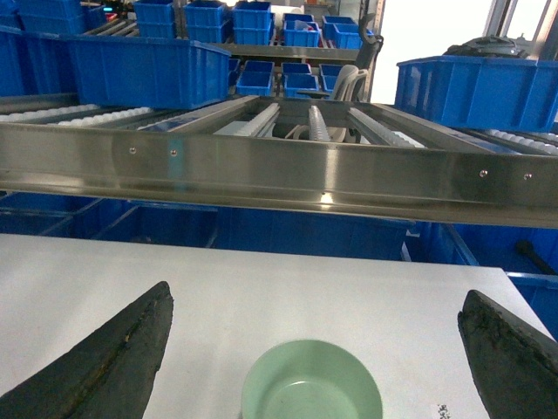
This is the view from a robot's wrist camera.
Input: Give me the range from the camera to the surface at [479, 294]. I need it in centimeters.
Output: 9.4 cm
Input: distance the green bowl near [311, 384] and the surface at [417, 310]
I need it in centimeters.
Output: 19.2 cm
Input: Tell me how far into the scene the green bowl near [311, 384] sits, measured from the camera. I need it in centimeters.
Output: 34.7 cm
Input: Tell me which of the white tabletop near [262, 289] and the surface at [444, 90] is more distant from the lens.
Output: The surface at [444, 90]
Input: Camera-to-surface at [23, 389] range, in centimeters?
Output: 6.3 cm
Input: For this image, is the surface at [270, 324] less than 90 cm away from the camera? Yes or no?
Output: Yes
